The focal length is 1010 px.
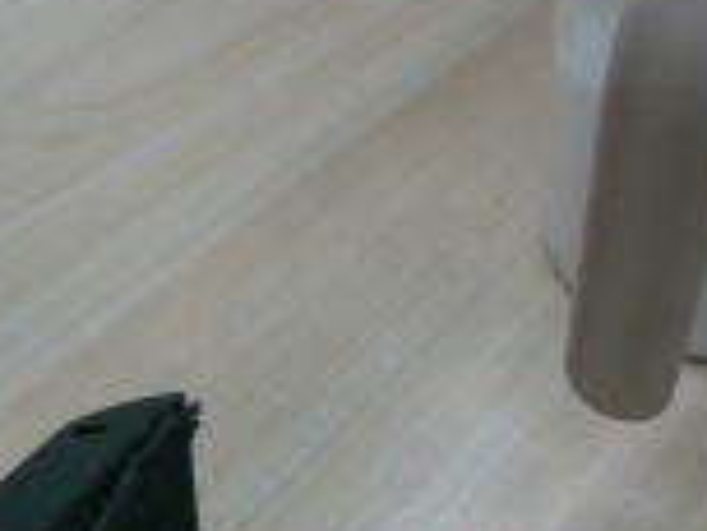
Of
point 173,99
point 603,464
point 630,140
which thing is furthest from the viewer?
point 173,99

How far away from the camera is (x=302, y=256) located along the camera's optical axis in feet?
0.708

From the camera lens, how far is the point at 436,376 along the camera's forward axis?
19.0 cm

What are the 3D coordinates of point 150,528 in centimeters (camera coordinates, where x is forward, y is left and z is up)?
(8.6, 1.7, -2.2)

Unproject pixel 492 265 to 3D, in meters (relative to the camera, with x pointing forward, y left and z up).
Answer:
(0.210, -0.030, 0.000)

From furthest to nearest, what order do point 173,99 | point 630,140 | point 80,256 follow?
1. point 173,99
2. point 80,256
3. point 630,140

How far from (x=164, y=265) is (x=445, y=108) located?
0.258ft

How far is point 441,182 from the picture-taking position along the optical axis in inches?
9.02

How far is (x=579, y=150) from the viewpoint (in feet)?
0.584

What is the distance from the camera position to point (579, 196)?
18.3 centimetres

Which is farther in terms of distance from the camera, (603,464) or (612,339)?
(603,464)

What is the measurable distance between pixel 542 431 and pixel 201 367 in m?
0.067

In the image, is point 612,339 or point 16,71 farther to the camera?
point 16,71

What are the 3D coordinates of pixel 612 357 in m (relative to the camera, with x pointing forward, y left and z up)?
(0.142, -0.038, -0.013)

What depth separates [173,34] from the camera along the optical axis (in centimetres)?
27.8

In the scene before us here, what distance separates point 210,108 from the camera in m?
0.255

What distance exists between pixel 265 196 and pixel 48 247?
4.7 cm

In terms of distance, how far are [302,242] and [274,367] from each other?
0.034m

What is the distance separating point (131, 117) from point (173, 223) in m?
0.040

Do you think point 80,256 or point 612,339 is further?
point 80,256

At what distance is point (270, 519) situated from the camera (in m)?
0.172

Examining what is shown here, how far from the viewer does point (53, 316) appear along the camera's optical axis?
0.209 meters
